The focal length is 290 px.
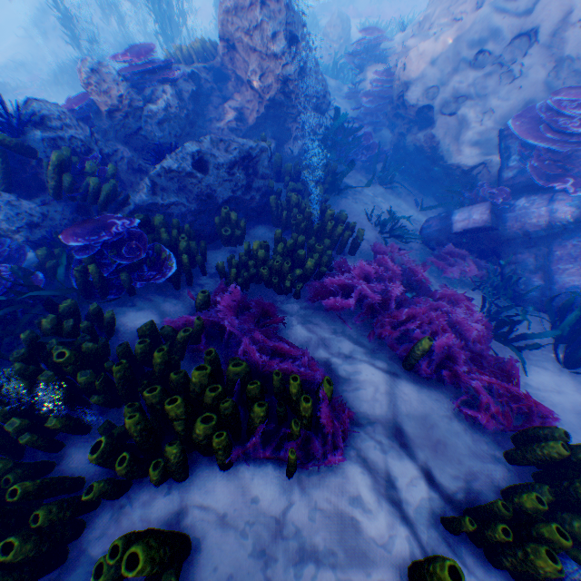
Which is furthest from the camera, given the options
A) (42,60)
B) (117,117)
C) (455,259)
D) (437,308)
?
(42,60)

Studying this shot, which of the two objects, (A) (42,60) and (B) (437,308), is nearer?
(B) (437,308)

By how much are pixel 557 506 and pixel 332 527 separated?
6.38ft

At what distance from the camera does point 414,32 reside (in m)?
11.0

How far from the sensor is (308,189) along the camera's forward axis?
697 centimetres

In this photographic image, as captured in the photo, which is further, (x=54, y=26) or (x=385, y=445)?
(x=54, y=26)

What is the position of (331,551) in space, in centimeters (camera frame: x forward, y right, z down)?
(226, 32, 203)

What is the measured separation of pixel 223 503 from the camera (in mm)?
2502

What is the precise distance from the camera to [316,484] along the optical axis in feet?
8.54

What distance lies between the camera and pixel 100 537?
2406 millimetres

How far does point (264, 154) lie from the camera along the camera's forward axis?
5980 millimetres

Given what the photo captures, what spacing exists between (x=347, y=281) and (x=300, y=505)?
9.59 ft

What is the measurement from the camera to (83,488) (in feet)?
8.61

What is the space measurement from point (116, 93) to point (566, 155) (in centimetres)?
914

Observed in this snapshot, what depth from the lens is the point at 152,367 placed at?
3.32m

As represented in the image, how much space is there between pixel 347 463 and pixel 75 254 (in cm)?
432

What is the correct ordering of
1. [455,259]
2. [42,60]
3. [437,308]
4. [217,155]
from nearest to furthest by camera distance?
[437,308] < [217,155] < [455,259] < [42,60]

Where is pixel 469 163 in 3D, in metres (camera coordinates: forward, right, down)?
(7.29, 4.50, -3.18)

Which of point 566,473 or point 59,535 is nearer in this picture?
point 59,535

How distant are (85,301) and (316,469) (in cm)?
370

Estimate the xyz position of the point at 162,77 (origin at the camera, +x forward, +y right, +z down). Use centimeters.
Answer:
(677, -299, -496)

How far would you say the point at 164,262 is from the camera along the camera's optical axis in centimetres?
429

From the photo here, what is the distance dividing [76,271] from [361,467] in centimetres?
417
